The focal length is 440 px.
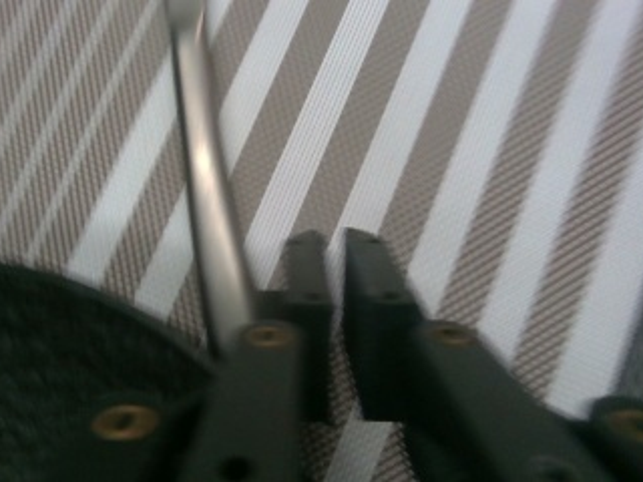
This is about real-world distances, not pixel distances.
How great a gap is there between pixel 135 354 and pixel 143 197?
52 millimetres

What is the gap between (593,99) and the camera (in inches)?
5.15

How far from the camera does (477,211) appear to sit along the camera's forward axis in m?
0.126

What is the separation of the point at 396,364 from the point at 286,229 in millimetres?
57

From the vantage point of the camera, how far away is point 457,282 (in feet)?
0.405

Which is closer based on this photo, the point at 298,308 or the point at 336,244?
the point at 298,308

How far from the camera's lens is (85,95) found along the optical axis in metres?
0.129

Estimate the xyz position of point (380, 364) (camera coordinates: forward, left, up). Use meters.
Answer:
(0.078, -0.010, -0.022)

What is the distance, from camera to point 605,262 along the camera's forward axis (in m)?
0.125

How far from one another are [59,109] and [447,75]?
0.386ft

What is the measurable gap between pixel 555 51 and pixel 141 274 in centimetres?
13.7

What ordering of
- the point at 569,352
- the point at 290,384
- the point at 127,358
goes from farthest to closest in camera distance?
the point at 569,352
the point at 127,358
the point at 290,384

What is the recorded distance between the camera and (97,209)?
124mm

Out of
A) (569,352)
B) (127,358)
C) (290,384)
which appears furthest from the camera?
(569,352)

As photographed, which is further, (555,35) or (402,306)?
(555,35)

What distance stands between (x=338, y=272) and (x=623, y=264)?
0.081 m

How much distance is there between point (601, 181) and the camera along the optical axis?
0.128 meters

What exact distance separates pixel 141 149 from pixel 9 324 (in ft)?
0.193

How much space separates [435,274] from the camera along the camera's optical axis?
0.123m

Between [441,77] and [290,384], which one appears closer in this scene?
[290,384]

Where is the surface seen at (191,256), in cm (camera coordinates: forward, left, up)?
(12.3, 3.7, -0.4)

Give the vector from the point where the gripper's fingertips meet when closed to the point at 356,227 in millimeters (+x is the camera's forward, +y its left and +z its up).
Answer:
(12, -9, 10)

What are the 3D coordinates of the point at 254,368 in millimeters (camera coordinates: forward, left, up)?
(62, 10, -18)

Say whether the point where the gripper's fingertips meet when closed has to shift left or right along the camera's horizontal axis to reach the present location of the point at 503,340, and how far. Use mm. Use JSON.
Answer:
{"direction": "right", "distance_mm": 48}

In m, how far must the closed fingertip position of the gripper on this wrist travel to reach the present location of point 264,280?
0.017

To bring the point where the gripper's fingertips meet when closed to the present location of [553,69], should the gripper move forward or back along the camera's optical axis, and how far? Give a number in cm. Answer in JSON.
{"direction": "forward", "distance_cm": 1.9}

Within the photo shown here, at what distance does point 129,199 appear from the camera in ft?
0.409
